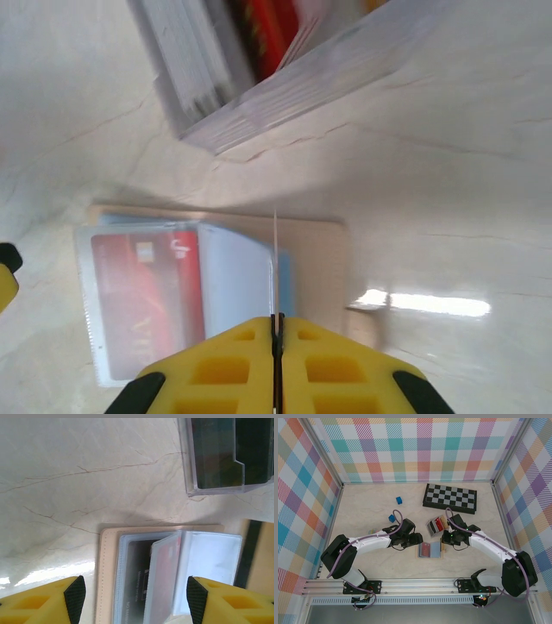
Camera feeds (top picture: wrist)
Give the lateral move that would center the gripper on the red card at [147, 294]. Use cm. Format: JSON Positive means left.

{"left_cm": 7.0}

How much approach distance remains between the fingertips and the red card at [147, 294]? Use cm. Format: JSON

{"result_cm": 7.7}

